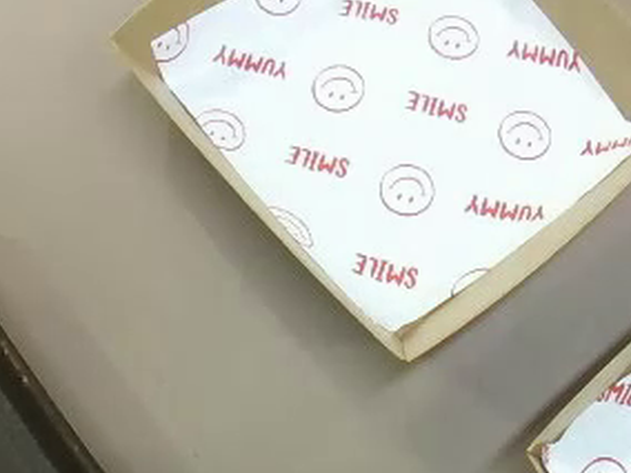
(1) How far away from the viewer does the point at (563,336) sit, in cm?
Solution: Its depth is about 24.7cm.
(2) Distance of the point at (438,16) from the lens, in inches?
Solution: Depth: 11.2in.
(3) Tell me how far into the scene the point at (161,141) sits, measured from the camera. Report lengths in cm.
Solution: About 27.5cm from the camera.
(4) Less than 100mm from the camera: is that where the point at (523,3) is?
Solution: no
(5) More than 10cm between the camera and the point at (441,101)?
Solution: yes
